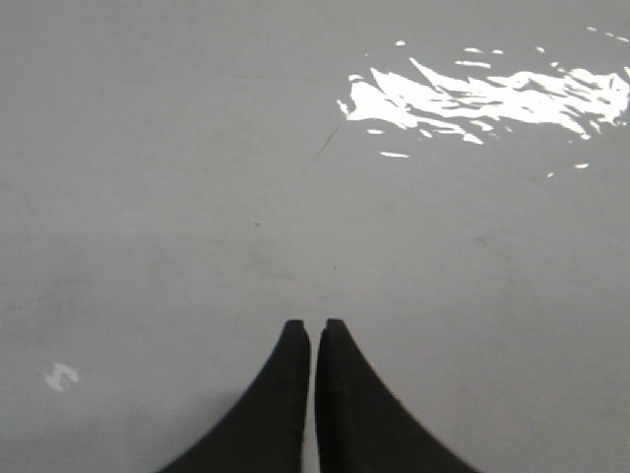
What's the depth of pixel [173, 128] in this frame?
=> about 175 mm
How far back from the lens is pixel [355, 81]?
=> about 182 mm
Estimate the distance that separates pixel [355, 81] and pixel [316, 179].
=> about 41 mm
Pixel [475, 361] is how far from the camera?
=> about 160 mm
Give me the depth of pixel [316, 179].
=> about 172 mm
